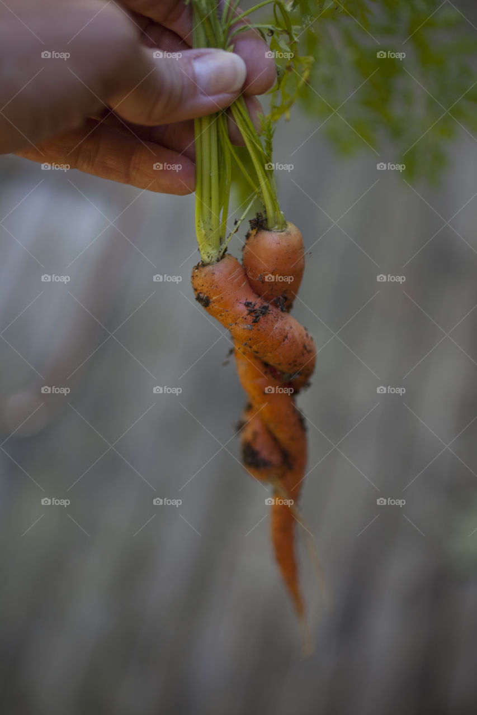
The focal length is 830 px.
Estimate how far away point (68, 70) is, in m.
0.18
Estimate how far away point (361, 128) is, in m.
0.25
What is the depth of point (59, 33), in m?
0.18
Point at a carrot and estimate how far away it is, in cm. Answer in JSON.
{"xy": [267, 372], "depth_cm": 24.3}
